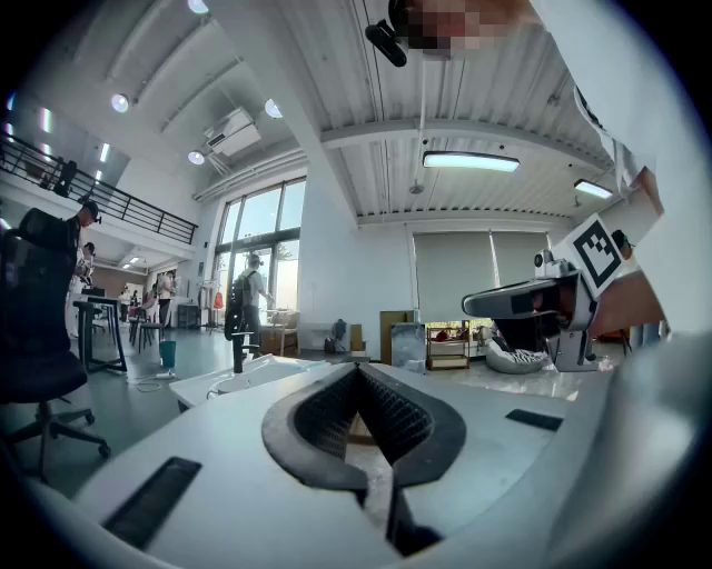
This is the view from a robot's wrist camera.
| the point at (295, 196) farther than the basin at (239, 381) by (metres) | 3.9 |
| the point at (446, 296) camera depth (metres) | 3.2 |
| distance from camera to the point at (496, 162) (metres) | 1.4 |
